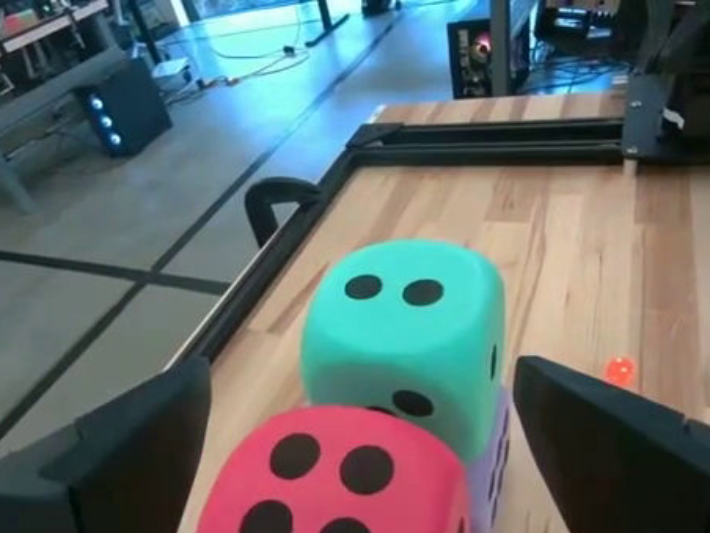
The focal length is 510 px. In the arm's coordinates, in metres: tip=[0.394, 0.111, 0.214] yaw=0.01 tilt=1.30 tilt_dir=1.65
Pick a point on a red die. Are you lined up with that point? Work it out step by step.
Red die: pixel (336, 488)
Going straight down, the gripper lands at: (415, 528)
Offset right in the image ≈ -0.023 m
Offset up in the image ≈ 0.015 m
Image right, in the arm's axes = (cos(yaw), sin(yaw)) = (cos(0.01), sin(0.01)) = (1.000, 0.010)
Image up, in the arm's axes = (-sin(yaw), cos(yaw)) = (-0.010, 1.000)
Move = offset right × image right + offset up × image up = -0.023 × (1.000, 0.010) + 0.015 × (-0.010, 1.000) = (-0.023, 0.015) m
Goal = tip + move = (0.394, 0.111) + (-0.023, 0.015) = (0.371, 0.126) m
Distance to move = √((-0.023)² + 0.015²) = 0.027 m
Lined up (within 0.02 m)? 0.027 ≥ 0.02, so no
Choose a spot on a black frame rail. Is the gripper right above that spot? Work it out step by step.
Black frame rail: pixel (288, 250)
Going straight down, the gripper lands at: (415, 528)
Offset right in the image ≈ -0.099 m
Offset up in the image ≈ 0.388 m
Image right, in the arm's axes = (cos(yaw), sin(yaw)) = (cos(0.01), sin(0.01)) = (1.000, 0.010)
Image up, in the arm's axes = (-sin(yaw), cos(yaw)) = (-0.010, 1.000)
Move = offset right × image right + offset up × image up = -0.099 × (1.000, 0.010) + 0.388 × (-0.010, 1.000) = (-0.103, 0.387) m
Goal = tip + move = (0.394, 0.111) + (-0.103, 0.387) = (0.291, 0.498) m
Distance to move = √((-0.103)² + 0.387²) = 0.400 m
Lined up (within 0.02 m)? 0.400 ≥ 0.02, so no
